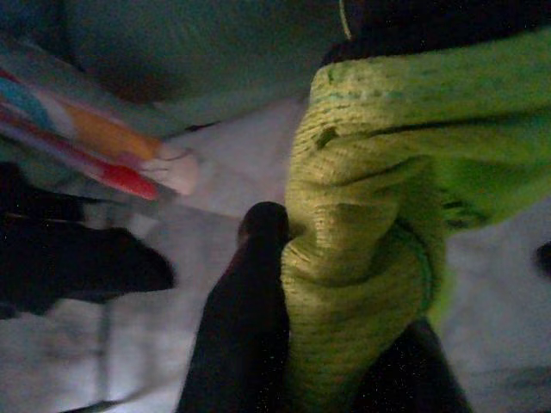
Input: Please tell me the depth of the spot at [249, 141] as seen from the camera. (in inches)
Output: Approximately 35.6 inches.
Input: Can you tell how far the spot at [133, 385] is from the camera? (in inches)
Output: Approximately 33.8 inches.
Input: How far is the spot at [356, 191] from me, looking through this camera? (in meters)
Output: Approximately 0.054 meters.
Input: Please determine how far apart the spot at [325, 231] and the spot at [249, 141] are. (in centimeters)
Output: Approximately 87.0 centimeters.
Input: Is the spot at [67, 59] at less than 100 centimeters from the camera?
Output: Yes.
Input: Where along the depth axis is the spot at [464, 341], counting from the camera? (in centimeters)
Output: Approximately 58.2 centimeters.
